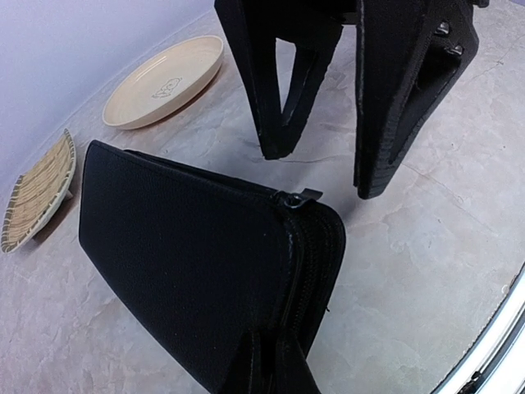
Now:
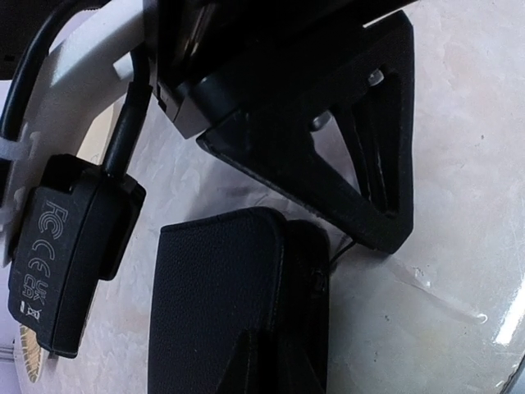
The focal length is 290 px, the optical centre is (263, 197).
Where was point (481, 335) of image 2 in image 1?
[496, 244]
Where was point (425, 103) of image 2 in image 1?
[474, 121]
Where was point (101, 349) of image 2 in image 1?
hidden
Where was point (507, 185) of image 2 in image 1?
[514, 173]
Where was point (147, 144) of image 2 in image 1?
hidden
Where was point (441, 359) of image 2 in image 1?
[472, 254]
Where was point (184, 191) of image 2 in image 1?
hidden
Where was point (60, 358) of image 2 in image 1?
[49, 238]
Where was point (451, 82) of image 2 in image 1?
[492, 117]
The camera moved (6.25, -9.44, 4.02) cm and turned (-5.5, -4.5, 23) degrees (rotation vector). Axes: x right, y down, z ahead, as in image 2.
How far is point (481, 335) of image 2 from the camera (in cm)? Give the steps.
In image 1: (496, 244)
Lens distortion: too large to triangulate
Depth by eye ≈ 7.9 cm
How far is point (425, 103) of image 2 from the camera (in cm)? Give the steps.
In image 1: (474, 121)
Lens distortion: too large to triangulate
Depth by eye ≈ 12.0 cm
